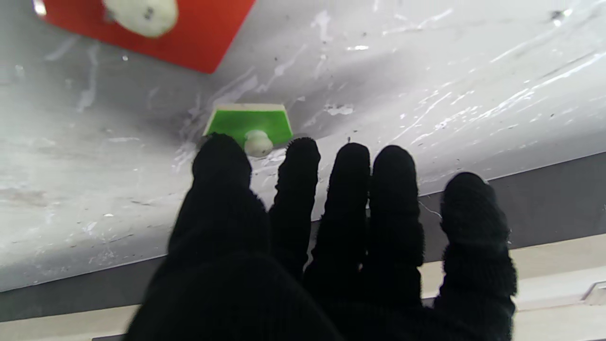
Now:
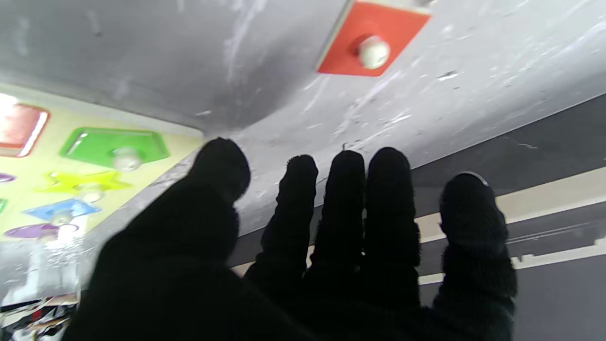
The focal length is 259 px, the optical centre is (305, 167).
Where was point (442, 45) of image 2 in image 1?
[324, 50]
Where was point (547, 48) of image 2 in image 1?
[465, 105]
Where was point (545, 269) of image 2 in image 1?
out of view
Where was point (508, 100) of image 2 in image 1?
[421, 161]
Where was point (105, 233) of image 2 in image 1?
out of view
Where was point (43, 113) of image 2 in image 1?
out of view
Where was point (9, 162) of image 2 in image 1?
out of view
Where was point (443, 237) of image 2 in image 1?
hidden
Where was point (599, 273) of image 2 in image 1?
out of view
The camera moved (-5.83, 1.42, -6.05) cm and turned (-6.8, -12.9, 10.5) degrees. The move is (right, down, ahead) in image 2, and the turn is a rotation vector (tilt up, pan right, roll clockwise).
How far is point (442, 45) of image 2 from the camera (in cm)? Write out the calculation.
Match in image 1: (324, 50)
Lens distortion: small
Without the rotation = (324, 50) rotated by (6.8, 12.9, -10.5) degrees = (360, -2)
Parallax in x = 360 - 442 = -82 px
Pixels from centre = 360 - 305 = 55 px
Depth = (focal length * move right - pixels from centre * move ahead) / parallax = (259 * (-5.83) - 55 * (-6.05)) / (-82) = (-1509.97 - (-332.75)) / (-82) = -1177.22 / (-82) = 14.4 cm
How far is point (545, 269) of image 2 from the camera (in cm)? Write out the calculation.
Match in image 1: out of view, so can't triangulate
Depth ≈ 32.8 cm
